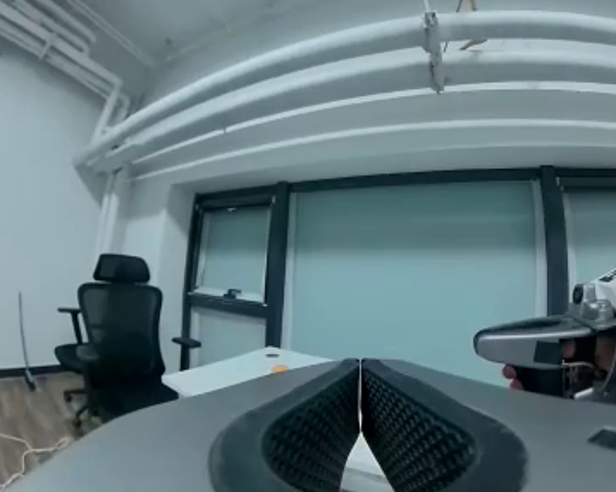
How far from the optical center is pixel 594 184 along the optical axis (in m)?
0.898

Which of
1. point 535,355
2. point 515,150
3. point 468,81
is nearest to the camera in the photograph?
point 535,355

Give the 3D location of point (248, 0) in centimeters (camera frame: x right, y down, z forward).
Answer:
(-61.0, -208.7, 173.7)

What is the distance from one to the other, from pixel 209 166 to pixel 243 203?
0.394 metres

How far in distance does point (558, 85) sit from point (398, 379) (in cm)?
155.2

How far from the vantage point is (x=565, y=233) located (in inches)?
38.90

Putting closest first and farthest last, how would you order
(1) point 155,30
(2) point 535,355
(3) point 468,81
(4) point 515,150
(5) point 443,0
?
(2) point 535,355, (3) point 468,81, (4) point 515,150, (5) point 443,0, (1) point 155,30

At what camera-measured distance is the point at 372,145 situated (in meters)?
1.310

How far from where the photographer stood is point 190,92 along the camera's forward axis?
4.093 feet

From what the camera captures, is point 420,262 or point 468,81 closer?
point 468,81

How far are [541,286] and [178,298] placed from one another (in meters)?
2.678

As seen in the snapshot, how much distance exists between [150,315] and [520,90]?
247.7 cm

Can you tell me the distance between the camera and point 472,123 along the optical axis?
1.074 m

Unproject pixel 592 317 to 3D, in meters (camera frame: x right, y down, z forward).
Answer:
(0.237, 0.067, 0.138)

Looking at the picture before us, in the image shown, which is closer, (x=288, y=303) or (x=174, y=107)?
(x=174, y=107)

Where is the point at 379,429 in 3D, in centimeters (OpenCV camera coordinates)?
(2.6, 7.5, 9.1)

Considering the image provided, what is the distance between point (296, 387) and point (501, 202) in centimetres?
163.7

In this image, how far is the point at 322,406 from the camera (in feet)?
0.284

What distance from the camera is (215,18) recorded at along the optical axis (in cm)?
193.3

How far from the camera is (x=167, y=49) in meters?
2.319

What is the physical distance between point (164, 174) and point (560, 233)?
9.764ft

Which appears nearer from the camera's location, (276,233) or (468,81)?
(468,81)

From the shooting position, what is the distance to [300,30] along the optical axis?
1594 millimetres
